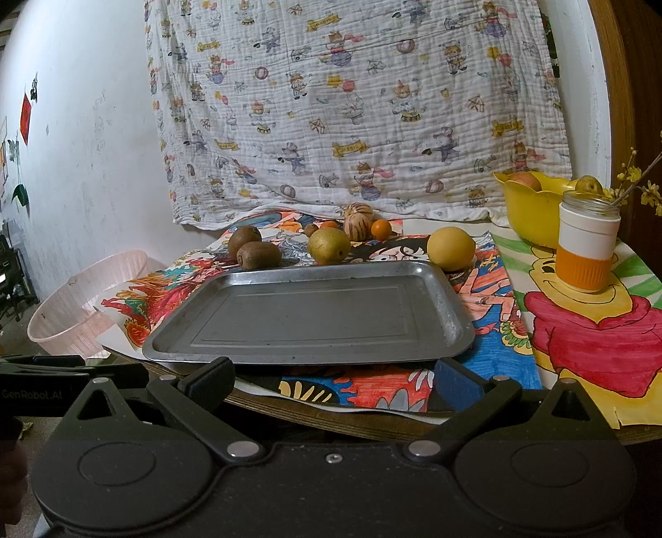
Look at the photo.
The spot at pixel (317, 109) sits 54.8cm from the camera.
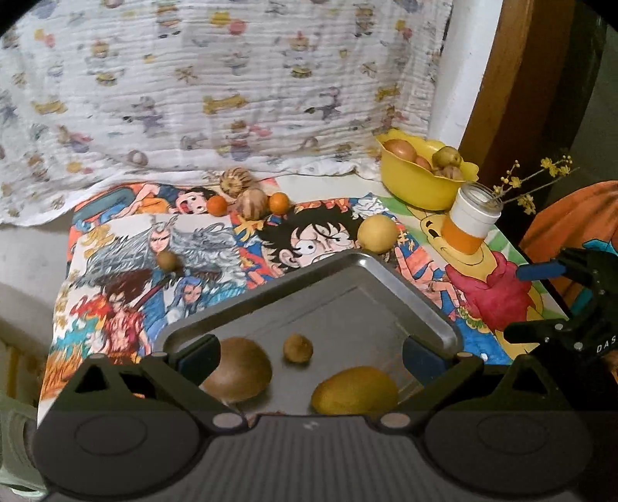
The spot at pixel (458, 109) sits 53.9cm from the camera.
